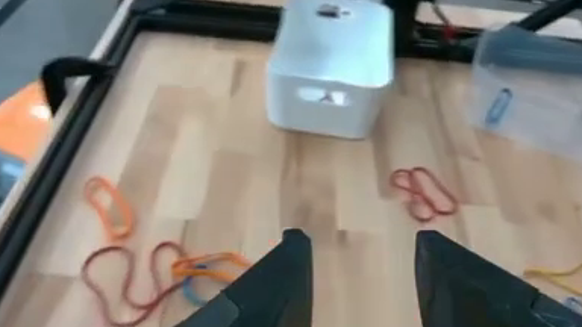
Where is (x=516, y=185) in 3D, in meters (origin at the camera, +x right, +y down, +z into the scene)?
(0.253, 0.025, 0.535)

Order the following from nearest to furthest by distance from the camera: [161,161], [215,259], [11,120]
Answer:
[215,259], [161,161], [11,120]

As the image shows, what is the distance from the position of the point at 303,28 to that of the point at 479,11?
0.351 meters

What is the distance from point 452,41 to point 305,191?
0.361m

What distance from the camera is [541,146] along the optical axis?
588mm

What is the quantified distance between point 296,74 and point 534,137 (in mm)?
314

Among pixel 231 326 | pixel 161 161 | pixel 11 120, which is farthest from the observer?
pixel 11 120

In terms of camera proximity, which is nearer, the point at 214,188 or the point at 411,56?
the point at 214,188

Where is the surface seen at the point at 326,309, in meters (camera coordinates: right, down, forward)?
(0.031, 0.124, 0.415)

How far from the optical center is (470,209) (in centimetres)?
50.5

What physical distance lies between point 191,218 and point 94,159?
13.1 centimetres

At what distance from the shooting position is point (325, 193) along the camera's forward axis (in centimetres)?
50.9

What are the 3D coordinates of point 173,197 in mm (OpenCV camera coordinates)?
(-114, 34, 490)

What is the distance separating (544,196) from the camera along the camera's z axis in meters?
0.527

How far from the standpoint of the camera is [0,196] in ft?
4.732

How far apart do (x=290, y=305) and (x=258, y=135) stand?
49.4 cm

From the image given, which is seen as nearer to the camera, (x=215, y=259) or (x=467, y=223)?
(x=215, y=259)

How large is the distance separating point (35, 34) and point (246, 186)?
2.043 m

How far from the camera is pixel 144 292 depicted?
0.415 m

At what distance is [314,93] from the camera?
52.7 centimetres

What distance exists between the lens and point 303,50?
66.4cm

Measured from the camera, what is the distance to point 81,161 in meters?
0.516
